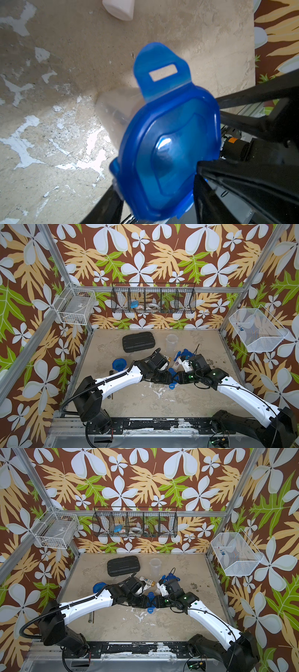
| camera-to-spot at x=253, y=150 distance | 27.9 centimeters |
| distance camera to the spot at x=58, y=57 | 16.2 centimeters |
| depth at the spot at x=76, y=207 | 20.0 centimeters |
